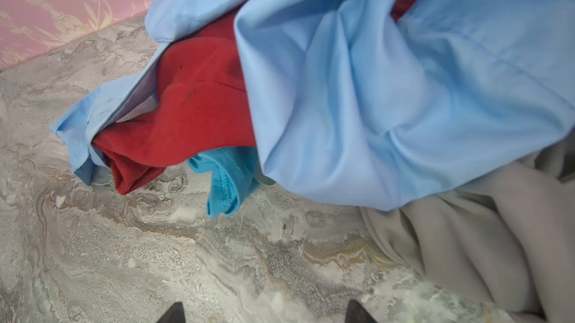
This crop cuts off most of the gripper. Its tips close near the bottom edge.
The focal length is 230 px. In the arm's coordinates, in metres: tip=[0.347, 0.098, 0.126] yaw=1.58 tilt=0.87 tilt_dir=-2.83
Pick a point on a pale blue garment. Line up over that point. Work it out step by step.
Pale blue garment: pixel (390, 110)
Where the gripper would land: (304, 293)
Gap right in the picture ≈ 0.069 m
Gap up in the picture ≈ 0.092 m
Picture right, in the arm's axes = (cos(yaw), sin(yaw)) = (cos(1.58), sin(1.58)) = (-0.009, 1.000)
Picture up, in the arm's axes = (-sin(yaw), cos(yaw)) = (-1.000, -0.009)
Move = gap right × picture right + gap up × picture up = 0.069 × (-0.009, 1.000) + 0.092 × (-1.000, -0.009) = (-0.093, 0.068) m
Target = tip + move = (0.347, 0.098) + (-0.093, 0.068) = (0.254, 0.166) m
Length of the move = √((-0.093)² + 0.068²) = 0.115 m
Lined up to begin with (within 0.02 m)? 0.115 ≥ 0.02, so no
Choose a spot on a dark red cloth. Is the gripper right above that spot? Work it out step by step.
Dark red cloth: pixel (199, 118)
Where the gripper would land: (304, 293)
Gap right in the picture ≈ -0.040 m
Gap up in the picture ≈ 0.101 m
Picture right, in the arm's axes = (cos(yaw), sin(yaw)) = (cos(1.58), sin(1.58)) = (-0.009, 1.000)
Picture up, in the arm's axes = (-sin(yaw), cos(yaw)) = (-1.000, -0.009)
Move = gap right × picture right + gap up × picture up = -0.040 × (-0.009, 1.000) + 0.101 × (-1.000, -0.009) = (-0.101, -0.041) m
Target = tip + move = (0.347, 0.098) + (-0.101, -0.041) = (0.246, 0.057) m
Length of the move = √((-0.101)² + (-0.041)²) = 0.109 m
Lined up (within 0.02 m)? 0.109 ≥ 0.02, so no
